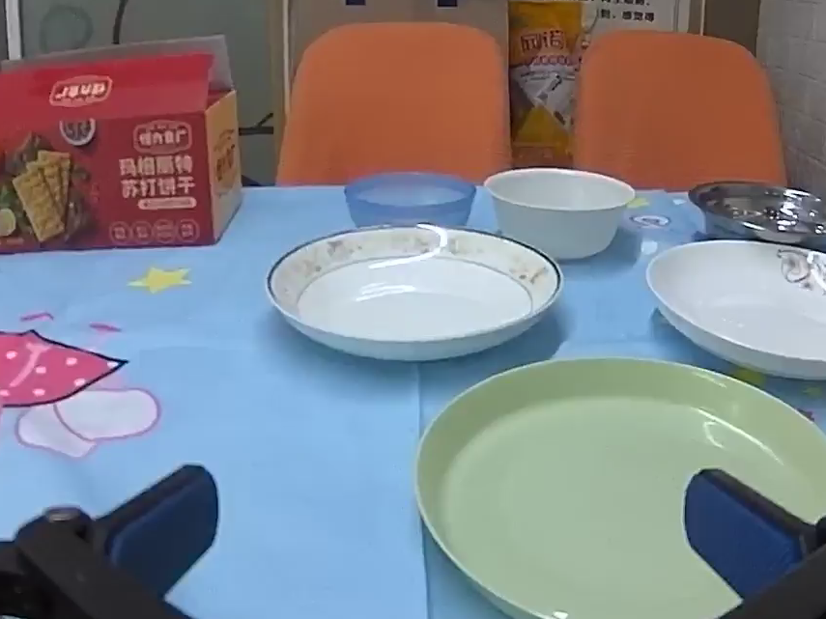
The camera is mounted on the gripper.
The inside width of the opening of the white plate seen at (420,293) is 16.2 cm.
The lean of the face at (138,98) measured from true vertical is 43°.
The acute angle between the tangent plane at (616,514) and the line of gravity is 90°.
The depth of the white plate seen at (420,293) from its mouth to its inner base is 2.4 cm.
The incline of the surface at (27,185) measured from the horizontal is 89°.
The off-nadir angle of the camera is 65°.
